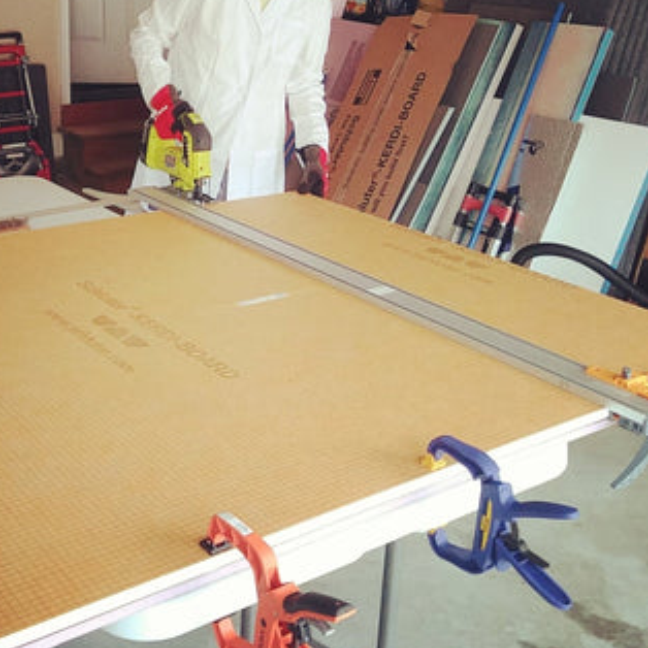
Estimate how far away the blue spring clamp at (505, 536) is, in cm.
101.8
